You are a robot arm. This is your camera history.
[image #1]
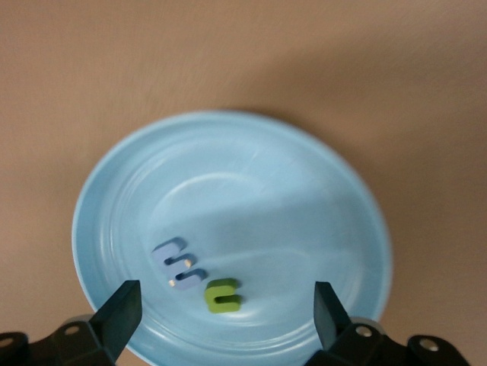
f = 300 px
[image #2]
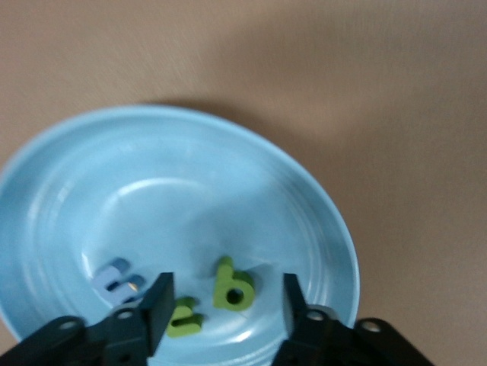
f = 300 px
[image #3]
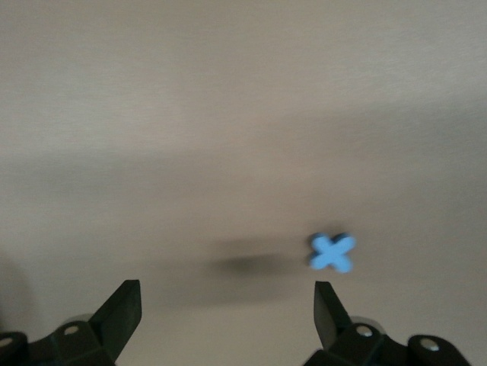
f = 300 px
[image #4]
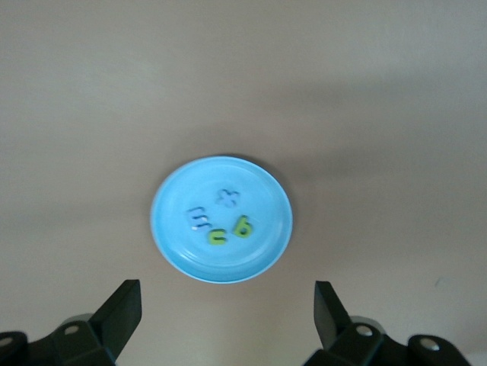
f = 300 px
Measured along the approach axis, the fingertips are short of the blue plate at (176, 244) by twenty-eight centimetres.
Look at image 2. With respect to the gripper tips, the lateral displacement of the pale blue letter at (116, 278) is seven centimetres left.
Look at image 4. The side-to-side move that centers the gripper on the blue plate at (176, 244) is ten centimetres left.
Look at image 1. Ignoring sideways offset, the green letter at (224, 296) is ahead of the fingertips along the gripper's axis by five centimetres.
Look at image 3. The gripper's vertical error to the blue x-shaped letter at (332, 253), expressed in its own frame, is two centimetres up.
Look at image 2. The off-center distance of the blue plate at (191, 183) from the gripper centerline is two centimetres left.
